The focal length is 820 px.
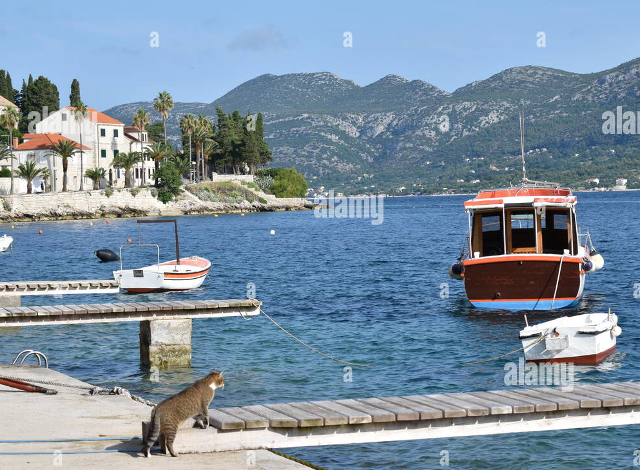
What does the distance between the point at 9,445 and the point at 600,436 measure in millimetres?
9979

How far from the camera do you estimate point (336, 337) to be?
26.2m

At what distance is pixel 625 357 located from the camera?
870 inches

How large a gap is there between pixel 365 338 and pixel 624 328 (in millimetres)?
8817

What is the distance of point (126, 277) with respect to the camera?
36.9 meters

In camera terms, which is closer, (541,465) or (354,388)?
(541,465)

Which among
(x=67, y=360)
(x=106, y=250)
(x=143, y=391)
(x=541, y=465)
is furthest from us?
(x=106, y=250)

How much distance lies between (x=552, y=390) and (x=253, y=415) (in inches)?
173

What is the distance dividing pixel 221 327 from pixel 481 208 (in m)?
10.2

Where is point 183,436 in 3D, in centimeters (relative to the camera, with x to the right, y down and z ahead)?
(-156, 231, 944)

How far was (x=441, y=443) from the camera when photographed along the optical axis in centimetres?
1427

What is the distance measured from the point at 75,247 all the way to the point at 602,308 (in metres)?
50.1

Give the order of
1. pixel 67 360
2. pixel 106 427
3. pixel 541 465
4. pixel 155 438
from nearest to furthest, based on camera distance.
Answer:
pixel 155 438, pixel 106 427, pixel 541 465, pixel 67 360

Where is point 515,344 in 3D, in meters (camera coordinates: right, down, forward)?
(5.84, 3.26, 24.35)

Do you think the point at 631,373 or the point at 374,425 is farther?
the point at 631,373

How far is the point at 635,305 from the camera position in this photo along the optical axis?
1292 inches

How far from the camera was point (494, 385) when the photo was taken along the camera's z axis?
18.8 metres

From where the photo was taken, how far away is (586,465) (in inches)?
514

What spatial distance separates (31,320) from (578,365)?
13.8m

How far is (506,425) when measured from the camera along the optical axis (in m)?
10.7

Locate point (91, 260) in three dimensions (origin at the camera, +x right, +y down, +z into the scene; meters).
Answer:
(-16.05, 1.79, 58.37)

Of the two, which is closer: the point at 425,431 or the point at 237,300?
the point at 425,431

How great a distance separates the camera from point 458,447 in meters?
14.1
